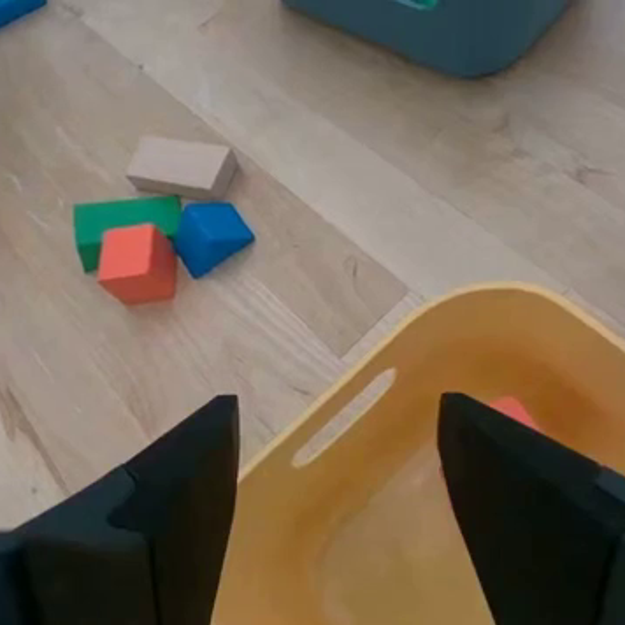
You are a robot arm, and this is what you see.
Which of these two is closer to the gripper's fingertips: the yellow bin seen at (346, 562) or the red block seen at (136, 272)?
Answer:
the yellow bin
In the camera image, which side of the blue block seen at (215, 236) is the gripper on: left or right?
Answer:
right
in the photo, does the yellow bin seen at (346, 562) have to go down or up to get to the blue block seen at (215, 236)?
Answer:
up
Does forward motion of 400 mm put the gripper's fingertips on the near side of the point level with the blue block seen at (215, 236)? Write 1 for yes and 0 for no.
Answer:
0
